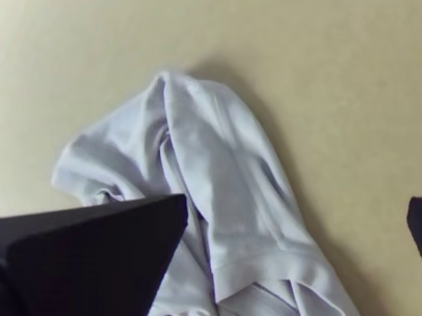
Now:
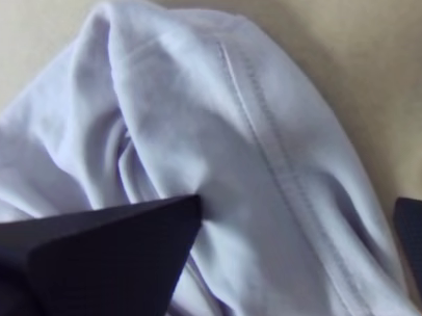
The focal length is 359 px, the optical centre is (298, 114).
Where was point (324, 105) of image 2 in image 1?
[254, 119]
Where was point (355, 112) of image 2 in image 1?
[273, 129]
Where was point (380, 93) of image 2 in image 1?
[284, 119]
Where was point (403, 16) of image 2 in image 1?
[296, 84]
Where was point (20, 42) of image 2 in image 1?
[107, 94]
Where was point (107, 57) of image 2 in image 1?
[162, 99]
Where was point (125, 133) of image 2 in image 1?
[166, 133]
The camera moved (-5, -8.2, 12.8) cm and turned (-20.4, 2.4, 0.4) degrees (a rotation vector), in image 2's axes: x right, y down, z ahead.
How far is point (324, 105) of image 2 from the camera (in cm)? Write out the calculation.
Match in image 1: (254, 119)
Lens distortion: small
Corrected for the turn = (254, 119) rotated by (20.4, -2.4, -0.4) degrees = (235, -14)
Shift in y = -14 - 105 = -119 px
Pixels from centre = -14 - 114 = -128 px
Depth = (focal length * move down - pixels from centre * move ahead) / shift = (359 * (-8.2) - (-128) * 12.8) / (-119) = (-2943.8 - (-1638.4)) / (-119) = -1305.4 / (-119) = 11.0 cm
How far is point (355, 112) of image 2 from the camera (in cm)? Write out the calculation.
Match in image 1: (273, 129)
Lens distortion: small
Corrected for the turn = (273, 129) rotated by (20.4, -2.4, -0.4) degrees = (256, -3)
Shift in y = -3 - 112 = -115 px
Pixels from centre = -3 - 114 = -117 px
Depth = (focal length * move down - pixels from centre * move ahead) / shift = (359 * (-8.2) - (-117) * 12.8) / (-115) = (-2943.8 - (-1497.6)) / (-115) = -1446.2 / (-115) = 12.6 cm
